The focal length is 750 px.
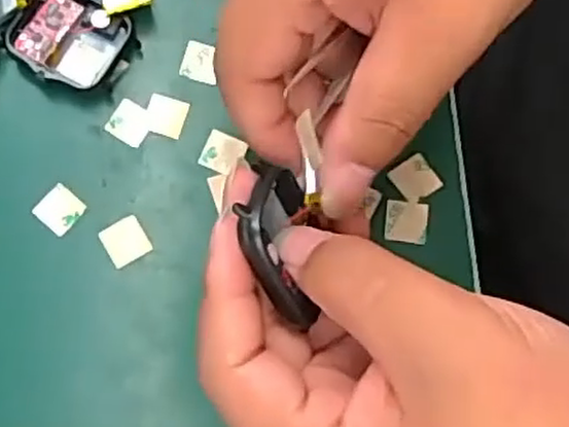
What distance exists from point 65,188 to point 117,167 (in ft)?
0.07

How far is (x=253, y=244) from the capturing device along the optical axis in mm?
214

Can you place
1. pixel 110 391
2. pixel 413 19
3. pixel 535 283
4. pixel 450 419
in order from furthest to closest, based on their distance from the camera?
pixel 535 283 → pixel 110 391 → pixel 413 19 → pixel 450 419

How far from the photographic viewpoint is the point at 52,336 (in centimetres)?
26.6

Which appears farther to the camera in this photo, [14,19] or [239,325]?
[14,19]

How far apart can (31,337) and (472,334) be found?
0.516 ft

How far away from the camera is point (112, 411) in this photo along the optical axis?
0.27m

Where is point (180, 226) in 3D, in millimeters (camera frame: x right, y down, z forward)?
(-39, 5, 279)

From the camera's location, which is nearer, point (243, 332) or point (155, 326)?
point (243, 332)

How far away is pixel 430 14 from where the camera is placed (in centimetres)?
21.0

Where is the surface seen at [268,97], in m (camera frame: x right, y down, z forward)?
(-0.005, -0.036, 0.229)

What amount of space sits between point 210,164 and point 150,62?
4.8cm

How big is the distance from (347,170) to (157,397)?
0.361 feet

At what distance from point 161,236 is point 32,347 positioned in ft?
0.20

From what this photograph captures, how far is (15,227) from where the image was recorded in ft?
0.89

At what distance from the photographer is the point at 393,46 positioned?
0.700 ft

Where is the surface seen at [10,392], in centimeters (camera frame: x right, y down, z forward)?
(-9.9, 6.5, 26.1)

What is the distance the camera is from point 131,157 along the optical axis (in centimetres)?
28.2

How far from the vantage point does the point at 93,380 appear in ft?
0.87

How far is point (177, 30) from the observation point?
0.29 metres

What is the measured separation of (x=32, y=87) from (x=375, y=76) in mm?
140

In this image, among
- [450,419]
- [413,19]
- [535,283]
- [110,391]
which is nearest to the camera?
[450,419]
